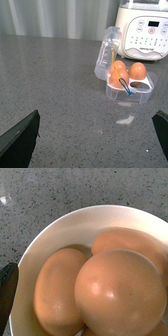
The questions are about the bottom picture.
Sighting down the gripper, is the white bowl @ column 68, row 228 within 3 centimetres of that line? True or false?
True

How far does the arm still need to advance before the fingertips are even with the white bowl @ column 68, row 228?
Around 4.0 centimetres

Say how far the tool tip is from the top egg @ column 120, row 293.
Around 2.6 centimetres

